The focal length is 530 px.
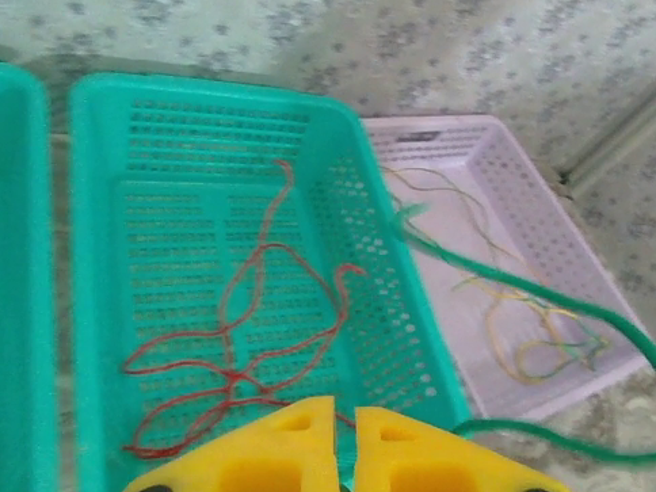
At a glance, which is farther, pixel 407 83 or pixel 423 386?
pixel 407 83

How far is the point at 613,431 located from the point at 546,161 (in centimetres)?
41.6

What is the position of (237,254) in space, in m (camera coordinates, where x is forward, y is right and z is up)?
(0.514, -0.086, -0.008)

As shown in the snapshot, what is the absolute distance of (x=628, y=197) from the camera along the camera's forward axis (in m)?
0.780

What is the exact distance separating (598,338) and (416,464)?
60.9 cm

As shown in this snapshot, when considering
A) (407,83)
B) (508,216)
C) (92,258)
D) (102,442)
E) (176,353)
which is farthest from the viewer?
(508,216)

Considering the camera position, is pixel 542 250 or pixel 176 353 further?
pixel 542 250

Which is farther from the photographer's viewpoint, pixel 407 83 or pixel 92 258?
pixel 407 83

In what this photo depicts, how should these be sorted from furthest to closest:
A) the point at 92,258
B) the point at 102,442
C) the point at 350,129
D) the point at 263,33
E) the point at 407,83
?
the point at 407,83 → the point at 350,129 → the point at 263,33 → the point at 92,258 → the point at 102,442

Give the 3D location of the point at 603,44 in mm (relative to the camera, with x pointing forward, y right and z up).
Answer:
(616, 328, 241)

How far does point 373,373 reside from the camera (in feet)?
1.529

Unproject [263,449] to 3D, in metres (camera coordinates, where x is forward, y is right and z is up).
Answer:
(0.074, -0.009, -0.028)

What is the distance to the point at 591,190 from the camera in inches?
32.81

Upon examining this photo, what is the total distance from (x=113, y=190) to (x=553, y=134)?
599mm

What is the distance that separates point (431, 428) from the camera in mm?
81

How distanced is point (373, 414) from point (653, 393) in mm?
682

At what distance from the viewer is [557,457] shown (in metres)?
0.530

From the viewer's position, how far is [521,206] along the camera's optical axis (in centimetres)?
66.1

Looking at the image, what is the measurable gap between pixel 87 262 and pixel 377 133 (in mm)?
339

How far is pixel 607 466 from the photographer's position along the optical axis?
0.547m

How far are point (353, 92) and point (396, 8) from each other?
0.108 m

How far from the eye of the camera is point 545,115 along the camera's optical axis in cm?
71.3

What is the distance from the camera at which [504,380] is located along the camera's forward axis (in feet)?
1.817
